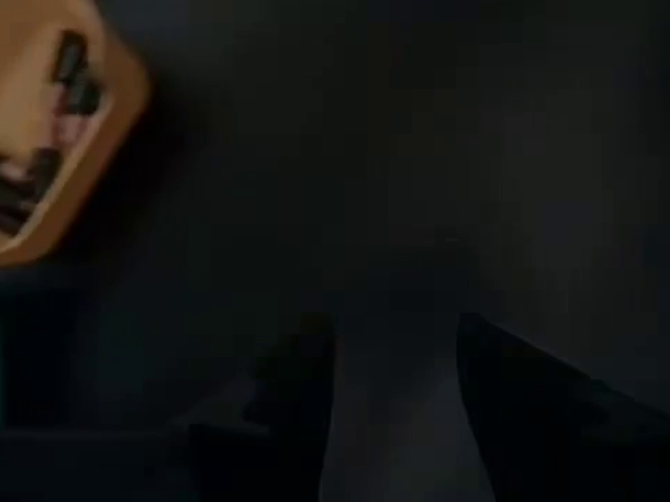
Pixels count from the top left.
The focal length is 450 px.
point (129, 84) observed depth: 231 mm.
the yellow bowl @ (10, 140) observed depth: 273 mm.
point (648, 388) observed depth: 208 mm.
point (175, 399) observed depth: 255 mm.
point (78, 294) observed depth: 268 mm.
